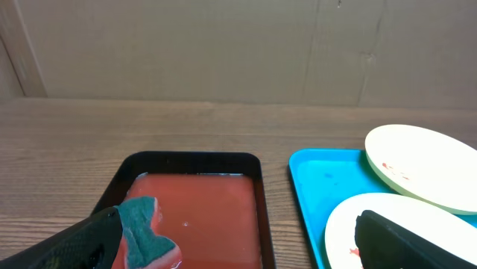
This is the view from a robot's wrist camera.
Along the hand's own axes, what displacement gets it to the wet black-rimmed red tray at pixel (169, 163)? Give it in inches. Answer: In gripper coordinates, the offset from the fingertips to the wet black-rimmed red tray at pixel (169, 163) is 4.0in to the left, 4.8in down and 9.1in forward.
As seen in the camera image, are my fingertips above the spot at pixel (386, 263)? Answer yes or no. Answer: Yes.
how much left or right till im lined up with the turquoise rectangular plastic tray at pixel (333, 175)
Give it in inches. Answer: 5.7in to the right to line up with the turquoise rectangular plastic tray at pixel (333, 175).
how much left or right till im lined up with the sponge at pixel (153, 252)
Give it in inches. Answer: 3.1in to the left to line up with the sponge at pixel (153, 252).
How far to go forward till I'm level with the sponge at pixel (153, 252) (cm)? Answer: 8.2cm from the fingertips.
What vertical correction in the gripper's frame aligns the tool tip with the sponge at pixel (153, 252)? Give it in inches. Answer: The up/down offset of the sponge at pixel (153, 252) from the tool axis, in the gripper frame, is 4.9in down.
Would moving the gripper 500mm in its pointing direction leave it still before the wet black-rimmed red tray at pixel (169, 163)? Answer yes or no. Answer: No
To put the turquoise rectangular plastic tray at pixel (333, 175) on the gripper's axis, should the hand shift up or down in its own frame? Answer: In the gripper's own frame, the vertical direction toward the turquoise rectangular plastic tray at pixel (333, 175) is down.
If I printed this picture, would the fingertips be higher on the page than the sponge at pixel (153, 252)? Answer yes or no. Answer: Yes.
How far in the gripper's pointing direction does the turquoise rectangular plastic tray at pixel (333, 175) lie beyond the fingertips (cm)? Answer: Still 23.6cm.
